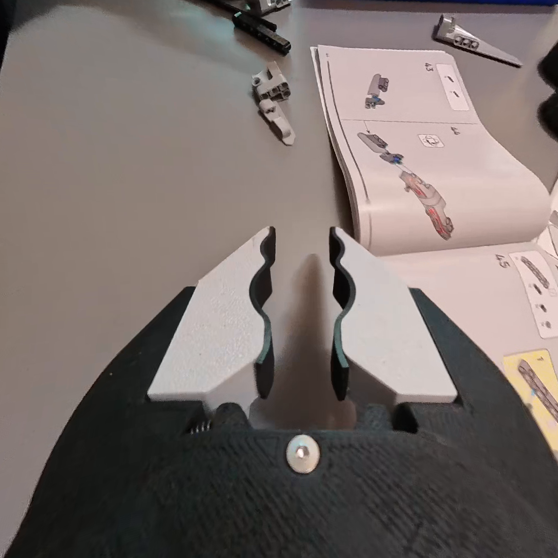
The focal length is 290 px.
Checking the spot at <160, 113> against the spot at <396, 2>, the one with less depth is the spot at <160, 113>.
Checking the spot at <70, 194> against the spot at <388, 68>, the one with less depth is the spot at <70, 194>.
Checking the spot at <311, 323> against the spot at <100, 95>, the one with less depth is the spot at <311, 323>.
The spot at <471, 300> is at a depth of 16 cm.
